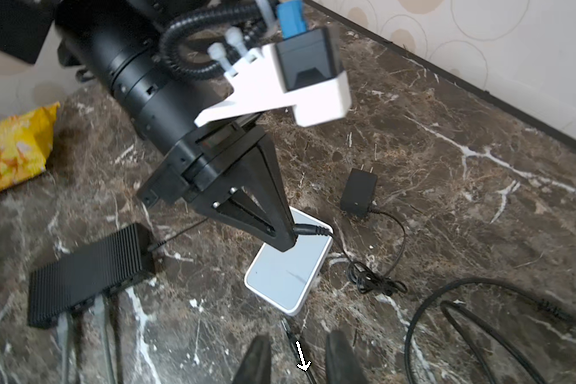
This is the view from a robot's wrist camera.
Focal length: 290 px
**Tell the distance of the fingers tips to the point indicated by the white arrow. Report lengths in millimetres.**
About 228 mm.

